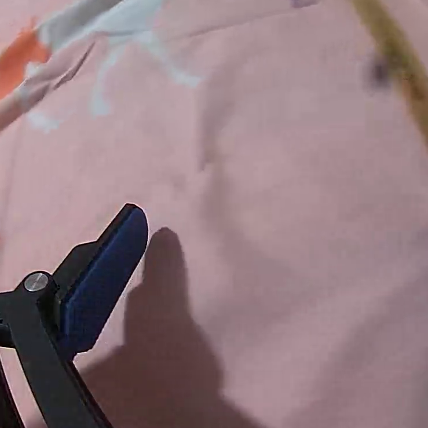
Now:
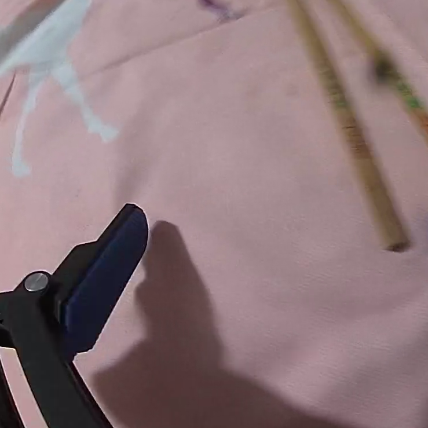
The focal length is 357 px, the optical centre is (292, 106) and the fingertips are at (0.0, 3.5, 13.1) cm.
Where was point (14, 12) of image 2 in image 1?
out of view
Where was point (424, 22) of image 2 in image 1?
out of view
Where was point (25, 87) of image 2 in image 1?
[106, 48]
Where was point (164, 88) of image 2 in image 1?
[246, 50]
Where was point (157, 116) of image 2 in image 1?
[239, 71]
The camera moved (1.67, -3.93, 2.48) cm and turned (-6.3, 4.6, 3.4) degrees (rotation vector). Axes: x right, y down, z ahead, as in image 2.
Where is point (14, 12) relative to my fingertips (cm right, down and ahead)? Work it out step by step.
In image 1: out of view, so can't triangulate
Estimated depth: about 20.5 cm
Right of the camera: about -21.4 cm
Down from the camera: about -7.3 cm
Offset = (right, down, depth) - fingertips = (-21.4, -7.3, 20.5) - (0.0, 3.5, 13.1) = (-21.4, -10.8, 7.4) cm
Is that point where the fingertips would close? no
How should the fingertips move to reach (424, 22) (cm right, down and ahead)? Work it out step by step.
In image 1: out of view, so can't triangulate
Estimated depth: about 16.6 cm
Right of the camera: about 6.5 cm
Down from the camera: about -4.2 cm
Offset = (right, down, depth) - fingertips = (6.5, -4.2, 16.6) - (0.0, 3.5, 13.1) = (6.5, -7.7, 3.5) cm
Is that point where the fingertips would close? no
